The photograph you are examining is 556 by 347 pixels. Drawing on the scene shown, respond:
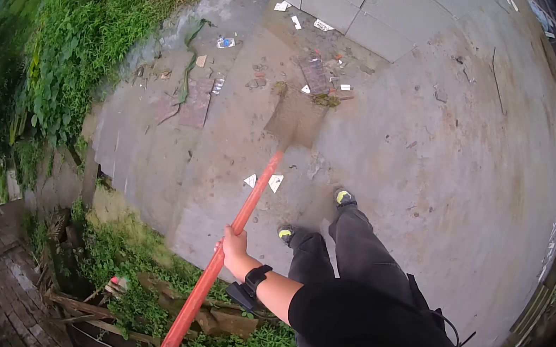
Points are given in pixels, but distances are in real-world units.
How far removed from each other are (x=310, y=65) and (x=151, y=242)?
2629mm

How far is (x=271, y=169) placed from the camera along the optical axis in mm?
733

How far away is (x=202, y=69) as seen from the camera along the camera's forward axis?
3.817 ft

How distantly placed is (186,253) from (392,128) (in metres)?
1.408

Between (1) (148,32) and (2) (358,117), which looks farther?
(1) (148,32)

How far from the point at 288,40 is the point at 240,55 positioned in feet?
0.905

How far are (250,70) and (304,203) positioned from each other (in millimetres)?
746

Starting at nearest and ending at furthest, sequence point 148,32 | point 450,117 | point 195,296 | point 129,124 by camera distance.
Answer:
point 195,296 → point 450,117 → point 148,32 → point 129,124

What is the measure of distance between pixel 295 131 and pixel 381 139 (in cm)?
47.1

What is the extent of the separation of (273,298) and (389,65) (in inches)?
48.41

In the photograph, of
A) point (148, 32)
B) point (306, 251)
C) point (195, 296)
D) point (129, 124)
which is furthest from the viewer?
point (129, 124)

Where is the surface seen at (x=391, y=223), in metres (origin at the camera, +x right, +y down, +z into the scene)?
(0.665, 0.288, 1.117)

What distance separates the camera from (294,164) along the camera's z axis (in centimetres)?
109.2

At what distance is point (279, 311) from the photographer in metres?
0.352

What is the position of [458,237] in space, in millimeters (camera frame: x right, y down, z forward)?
(1300, 449, 1097)

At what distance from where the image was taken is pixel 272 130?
3.406 feet

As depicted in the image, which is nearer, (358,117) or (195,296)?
(195,296)

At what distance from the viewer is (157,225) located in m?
1.332

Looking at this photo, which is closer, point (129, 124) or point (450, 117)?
point (450, 117)

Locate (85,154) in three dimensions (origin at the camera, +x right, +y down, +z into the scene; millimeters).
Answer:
(-3015, -302, 2382)

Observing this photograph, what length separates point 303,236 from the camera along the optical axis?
1.004m

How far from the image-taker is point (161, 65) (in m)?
1.319

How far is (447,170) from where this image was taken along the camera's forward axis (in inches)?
41.07
